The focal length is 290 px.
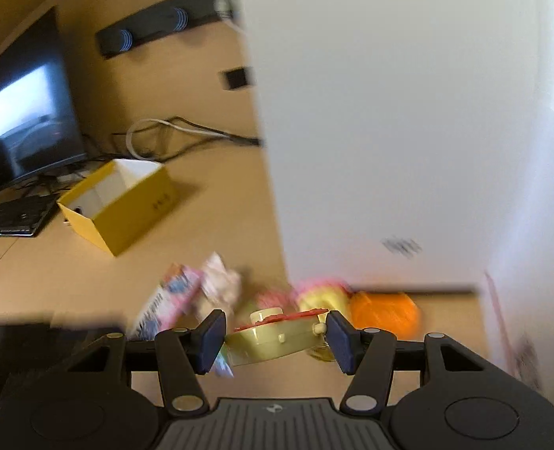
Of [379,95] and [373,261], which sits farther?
[373,261]

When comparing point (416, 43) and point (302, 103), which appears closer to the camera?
point (416, 43)

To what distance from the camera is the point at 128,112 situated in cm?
67.6

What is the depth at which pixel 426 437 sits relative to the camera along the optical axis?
0.04 m

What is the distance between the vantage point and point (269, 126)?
0.546 ft

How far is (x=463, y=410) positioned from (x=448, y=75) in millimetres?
141

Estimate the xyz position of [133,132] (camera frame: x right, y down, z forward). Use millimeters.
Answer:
(-385, -256, 702)

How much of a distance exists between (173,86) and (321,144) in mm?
590

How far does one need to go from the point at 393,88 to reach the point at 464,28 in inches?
2.04

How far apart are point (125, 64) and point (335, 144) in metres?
0.69

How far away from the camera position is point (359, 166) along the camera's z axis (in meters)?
0.16

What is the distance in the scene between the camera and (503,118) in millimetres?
113

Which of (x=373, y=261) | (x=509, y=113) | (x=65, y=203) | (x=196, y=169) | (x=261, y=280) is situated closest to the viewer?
(x=509, y=113)

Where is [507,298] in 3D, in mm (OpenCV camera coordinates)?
(183, 54, 176)

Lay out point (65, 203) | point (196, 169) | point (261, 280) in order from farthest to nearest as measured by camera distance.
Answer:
point (196, 169)
point (65, 203)
point (261, 280)

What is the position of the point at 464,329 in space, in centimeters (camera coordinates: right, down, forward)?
(19.2, 10.2, 24.2)

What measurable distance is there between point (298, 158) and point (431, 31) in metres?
0.11

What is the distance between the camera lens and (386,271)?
207 millimetres

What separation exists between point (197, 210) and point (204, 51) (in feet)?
1.15

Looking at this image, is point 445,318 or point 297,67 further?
point 445,318

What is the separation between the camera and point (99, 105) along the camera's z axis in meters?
0.67

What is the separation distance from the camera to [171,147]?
711 mm

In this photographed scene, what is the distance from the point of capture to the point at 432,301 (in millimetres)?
276
